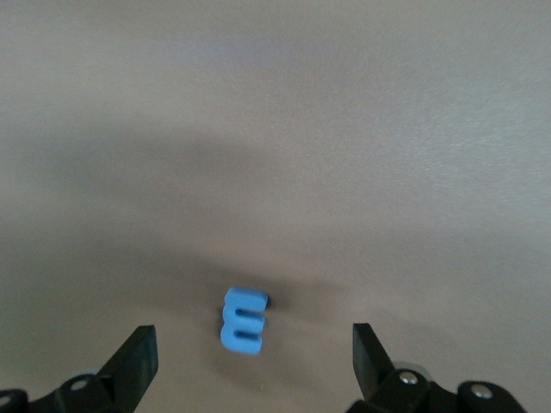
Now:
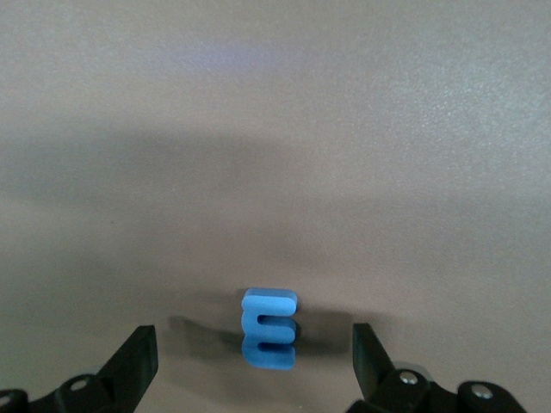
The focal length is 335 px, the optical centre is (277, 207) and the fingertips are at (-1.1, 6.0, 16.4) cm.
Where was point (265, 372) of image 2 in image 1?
[237, 355]
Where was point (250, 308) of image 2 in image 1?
[231, 302]
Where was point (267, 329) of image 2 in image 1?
[242, 320]
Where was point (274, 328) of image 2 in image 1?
[247, 320]
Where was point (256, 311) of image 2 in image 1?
[235, 305]
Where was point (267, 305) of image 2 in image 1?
[244, 301]
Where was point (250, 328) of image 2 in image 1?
[229, 319]
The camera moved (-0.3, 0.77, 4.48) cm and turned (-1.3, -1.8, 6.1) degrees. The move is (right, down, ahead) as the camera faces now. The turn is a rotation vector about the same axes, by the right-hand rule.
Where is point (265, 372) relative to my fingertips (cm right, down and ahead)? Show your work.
Match in image 1: (237, 355)
Lens distortion: small
Corrected for the turn = (237, 355) rotated by (1.3, 1.8, -6.1) degrees = (263, 348)
Shift in y = 348 - 372 = -24 px
Pixels from centre = 348 - 207 = 141 px
Depth = (focal length × move down - pixels from centre × move ahead) / shift = (335 × 0.77 - 141 × 4.48) / (-24) = (257.95 - 631.68) / (-24) = -373.73 / (-24) = 15.6 cm
Right of the camera = (x - centre x) × depth / focal length = (265 - 277) × 15.6 / 335 = -0.6 cm
Down from the camera = (y - centre y) × depth / focal length = (372 - 207) × 15.6 / 335 = 7.7 cm
Offset = (right, down, depth) - fingertips = (-0.6, 7.7, 15.6) - (-1.1, 6.0, 16.4) = (0.5, 1.7, -0.8) cm
Would the fingertips close on that exact spot? maybe
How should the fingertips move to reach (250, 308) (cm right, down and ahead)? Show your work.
Match in image 1: (231, 302)
Lens distortion: small, but the shift is too small to rely on once the turn is undone
Estimated depth ≈ 14.6 cm
Right of the camera = (x - centre x) × depth / focal length = (250 - 277) × 14.6 / 335 = -1.2 cm
Down from the camera = (y - centre y) × depth / focal length = (308 - 207) × 14.6 / 335 = 4.4 cm
Offset = (right, down, depth) - fingertips = (-1.2, 4.4, 14.6) - (-1.1, 6.0, 16.4) = (-0.1, -1.6, -1.8) cm
Would the fingertips close on that exact spot? maybe
